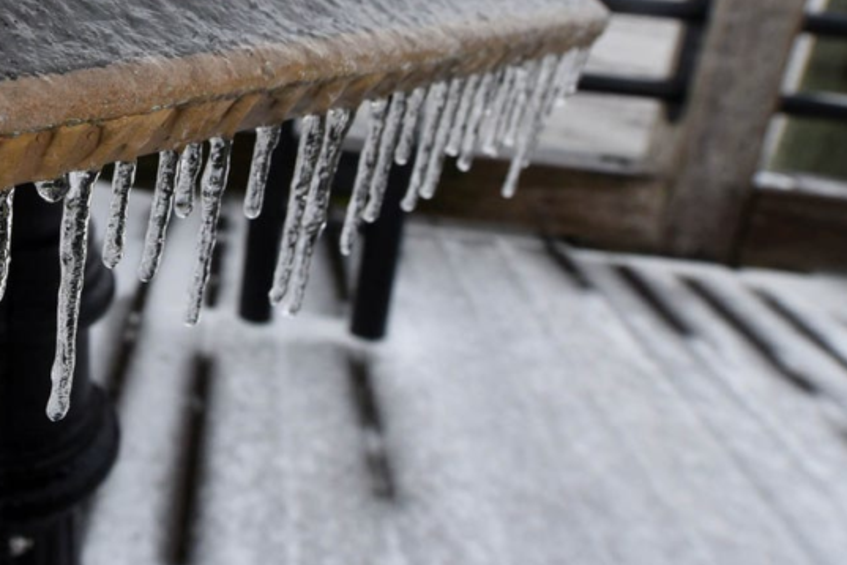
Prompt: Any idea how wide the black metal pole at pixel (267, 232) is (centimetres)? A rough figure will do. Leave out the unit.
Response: 5

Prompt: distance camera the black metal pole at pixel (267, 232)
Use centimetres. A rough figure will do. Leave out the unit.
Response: 160

